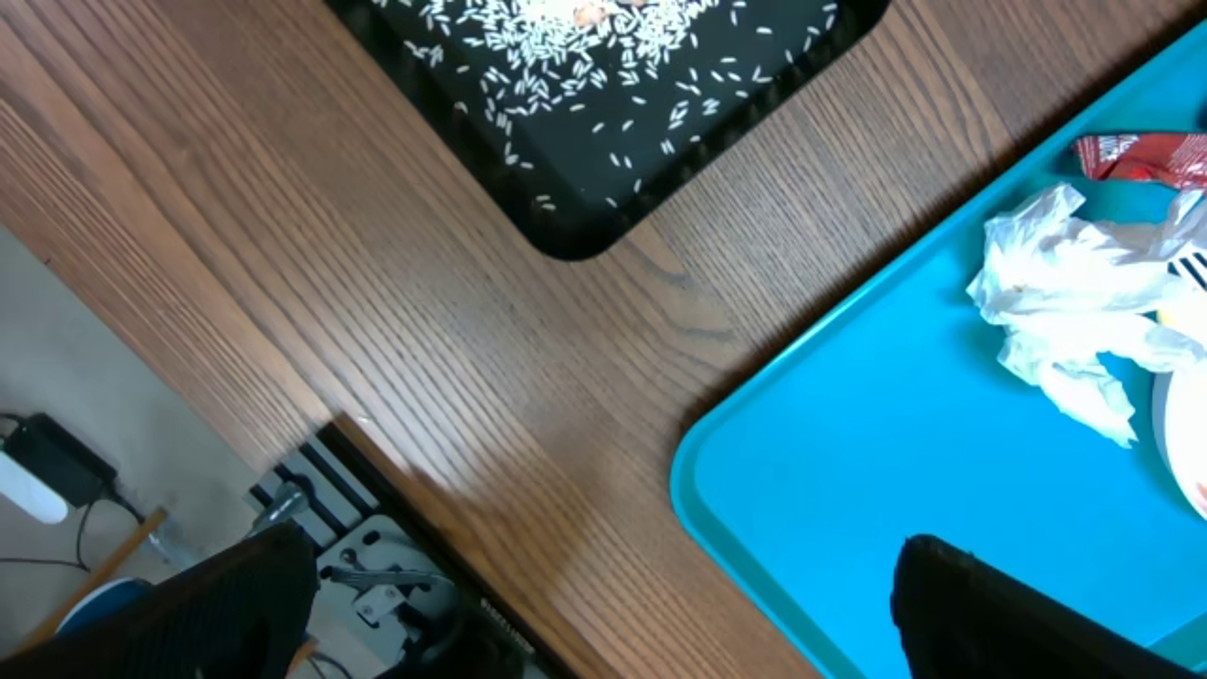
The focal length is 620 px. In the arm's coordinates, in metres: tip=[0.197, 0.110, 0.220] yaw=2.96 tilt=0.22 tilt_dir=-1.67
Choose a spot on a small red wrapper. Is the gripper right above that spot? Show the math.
Small red wrapper: pixel (1155, 157)
Going straight down, the gripper lands at: (612, 301)
Gap right in the picture ≈ 0.247 m
Gap up in the picture ≈ 0.073 m
Picture right, in the arm's axes = (cos(yaw), sin(yaw)) = (cos(2.96), sin(2.96)) = (-0.984, 0.181)
Picture up, in the arm's axes = (-sin(yaw), cos(yaw)) = (-0.181, -0.984)
Move = gap right × picture right + gap up × picture up = 0.247 × (-0.984, 0.181) + 0.073 × (-0.181, -0.984) = (-0.256, -0.027) m
New position = tip + move = (0.197, 0.110) + (-0.256, -0.027) = (-0.059, 0.083) m
Length of the move = √((-0.256)² + (-0.027)²) = 0.257 m
Lined up (within 0.02 m)? 0.257 ≥ 0.02, so no
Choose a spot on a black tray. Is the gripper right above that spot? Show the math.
Black tray: pixel (568, 191)
Going straight down, the gripper lands at: (612, 301)
Gap right in the picture ≈ -0.022 m
Gap up in the picture ≈ 0.055 m
Picture right, in the arm's axes = (cos(yaw), sin(yaw)) = (cos(2.96), sin(2.96)) = (-0.984, 0.181)
Picture up, in the arm's axes = (-sin(yaw), cos(yaw)) = (-0.181, -0.984)
Move = gap right × picture right + gap up × picture up = -0.022 × (-0.984, 0.181) + 0.055 × (-0.181, -0.984) = (0.012, -0.058) m
New position = tip + move = (0.197, 0.110) + (0.012, -0.058) = (0.209, 0.052) m
Length of the move = √(0.012² + (-0.058)²) = 0.059 m
Lined up (within 0.02 m)? 0.059 ≥ 0.02, so no
